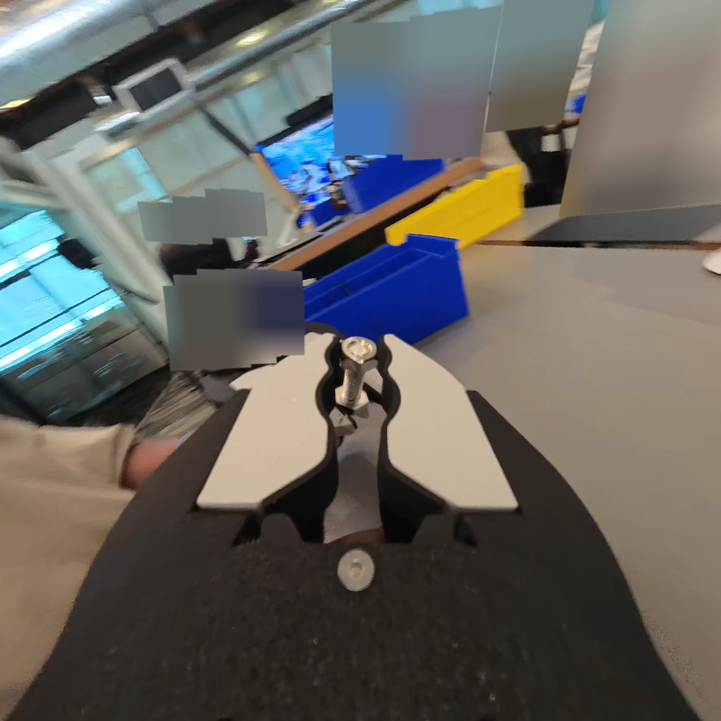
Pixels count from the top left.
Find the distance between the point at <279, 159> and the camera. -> Along the camera's viewing axis, the point at <279, 159> is 342.7 cm out.
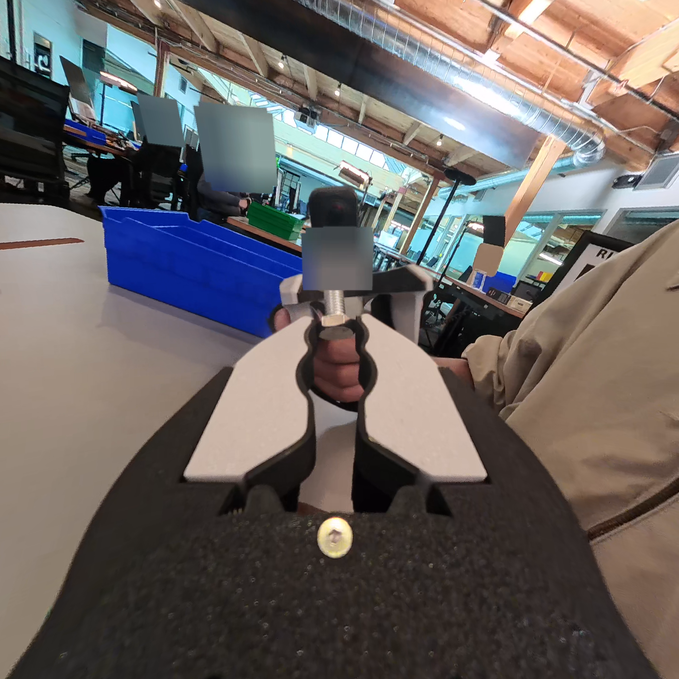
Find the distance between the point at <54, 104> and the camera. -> Along the camera's viewing axis, the point at <54, 104> is 191.3 cm out.
